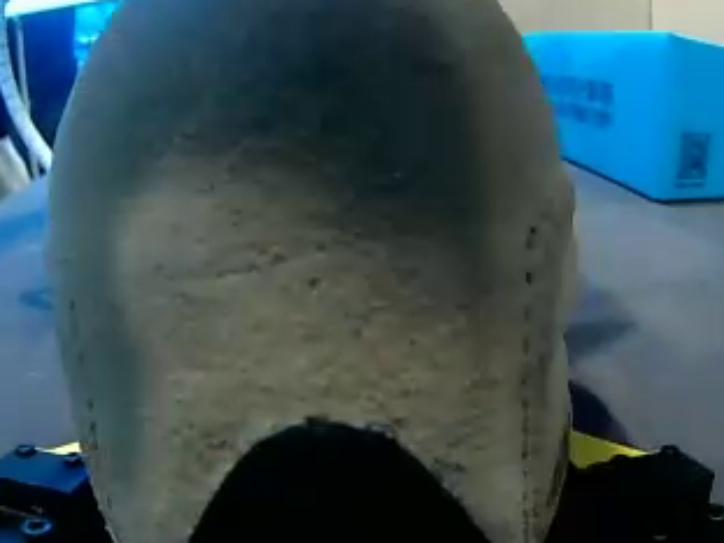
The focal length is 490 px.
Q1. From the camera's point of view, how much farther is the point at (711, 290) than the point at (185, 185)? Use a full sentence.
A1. Seen from the camera, the point at (711, 290) lies further off than the point at (185, 185) by about 0.166 m.

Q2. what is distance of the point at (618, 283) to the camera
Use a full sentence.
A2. The z-distance from the camera to the point at (618, 283) is 0.230 m.

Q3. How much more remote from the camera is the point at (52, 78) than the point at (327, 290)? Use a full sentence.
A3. Taking the point at (327, 290) as the reference, the point at (52, 78) is farther away by 1.568 m.

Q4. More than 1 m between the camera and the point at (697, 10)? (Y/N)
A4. Y.

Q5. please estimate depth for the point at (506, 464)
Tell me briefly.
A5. The point at (506, 464) is at a depth of 0.058 m.

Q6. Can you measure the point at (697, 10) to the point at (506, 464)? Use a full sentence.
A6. distance from the point at (697, 10) to the point at (506, 464) is roughly 2.471 m

